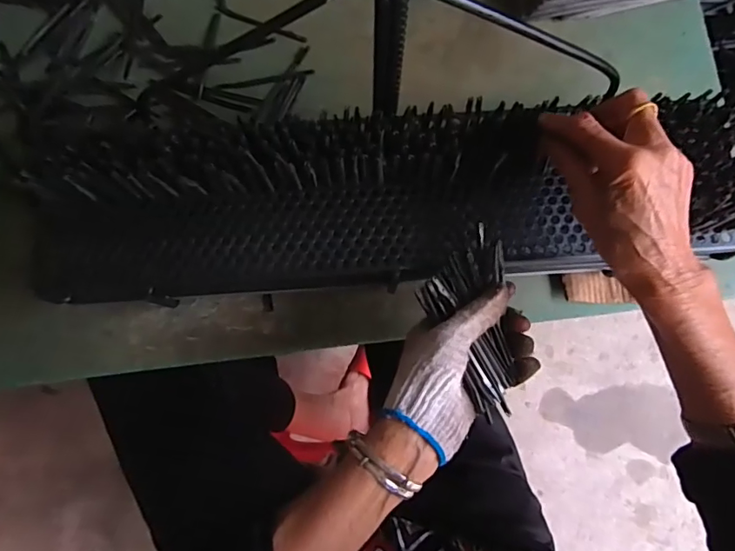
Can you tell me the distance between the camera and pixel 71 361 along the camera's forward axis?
0.499 meters

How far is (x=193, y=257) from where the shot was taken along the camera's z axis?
43.1 cm

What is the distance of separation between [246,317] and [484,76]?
1.214 feet

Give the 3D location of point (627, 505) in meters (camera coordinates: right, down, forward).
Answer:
(0.547, 0.484, 1.027)

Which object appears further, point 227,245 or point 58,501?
point 58,501

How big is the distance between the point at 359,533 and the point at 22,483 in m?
1.045

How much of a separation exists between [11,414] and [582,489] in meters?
1.215

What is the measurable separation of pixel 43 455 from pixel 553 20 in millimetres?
1224

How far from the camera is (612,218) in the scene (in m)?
0.323

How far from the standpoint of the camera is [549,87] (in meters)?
0.548

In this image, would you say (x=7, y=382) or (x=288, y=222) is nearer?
(x=288, y=222)

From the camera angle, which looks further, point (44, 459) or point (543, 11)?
point (44, 459)

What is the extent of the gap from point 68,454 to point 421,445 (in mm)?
1019

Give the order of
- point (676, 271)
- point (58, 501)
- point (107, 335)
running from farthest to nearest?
point (58, 501) → point (107, 335) → point (676, 271)

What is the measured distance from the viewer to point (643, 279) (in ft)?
1.070

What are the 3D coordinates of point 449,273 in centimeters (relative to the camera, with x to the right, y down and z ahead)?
(6.5, -0.2, 39.4)

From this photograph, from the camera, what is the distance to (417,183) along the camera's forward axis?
0.426 metres

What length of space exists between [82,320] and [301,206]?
0.853 ft

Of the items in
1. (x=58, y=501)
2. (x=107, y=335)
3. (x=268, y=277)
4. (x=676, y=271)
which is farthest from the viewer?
(x=58, y=501)

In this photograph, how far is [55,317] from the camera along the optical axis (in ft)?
1.651

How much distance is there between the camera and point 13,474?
1053 millimetres

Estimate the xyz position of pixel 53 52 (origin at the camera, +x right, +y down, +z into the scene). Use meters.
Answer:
(-0.338, -0.240, 0.544)

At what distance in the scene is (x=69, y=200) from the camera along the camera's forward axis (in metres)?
0.439
